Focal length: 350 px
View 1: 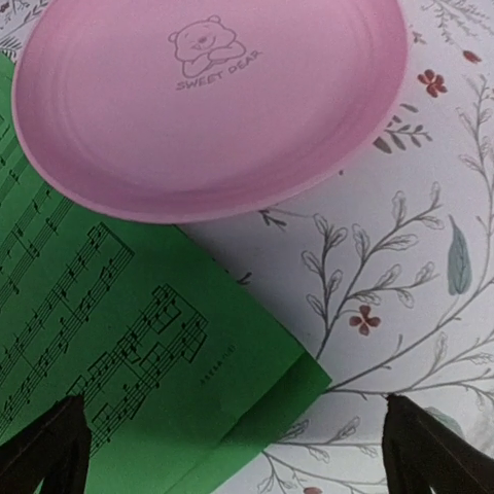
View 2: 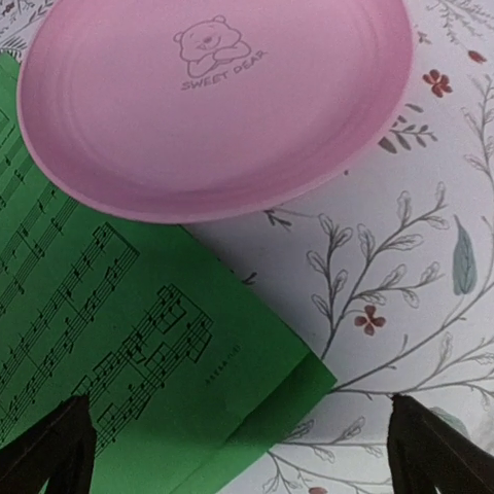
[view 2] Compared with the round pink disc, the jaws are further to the right in the image.
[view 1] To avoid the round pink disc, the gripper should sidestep right.
